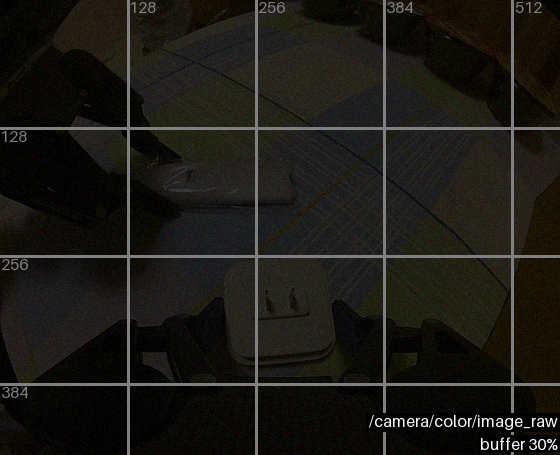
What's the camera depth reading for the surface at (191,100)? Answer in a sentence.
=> The surface at (191,100) has a depth from the camera of 249 millimeters.
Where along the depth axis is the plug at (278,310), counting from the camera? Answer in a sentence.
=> The plug at (278,310) has a depth from the camera of 114 millimeters.
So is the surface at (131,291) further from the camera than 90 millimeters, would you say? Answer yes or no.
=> Yes
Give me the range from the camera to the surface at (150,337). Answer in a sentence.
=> As far as I can tell, the surface at (150,337) is 82 millimeters from the camera.
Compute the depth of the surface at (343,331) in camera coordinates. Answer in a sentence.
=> The photo places the surface at (343,331) at a depth of 110 millimeters.
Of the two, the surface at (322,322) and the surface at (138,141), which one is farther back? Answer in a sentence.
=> Of the pair the surface at (322,322) and the surface at (138,141), the one farther out is the surface at (138,141).
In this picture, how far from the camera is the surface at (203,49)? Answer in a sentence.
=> The surface at (203,49) appears at a camera distance of 311 millimeters.
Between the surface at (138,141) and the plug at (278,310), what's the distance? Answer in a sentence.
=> The segment joining the surface at (138,141) and the plug at (278,310) has a length of 161 millimeters.
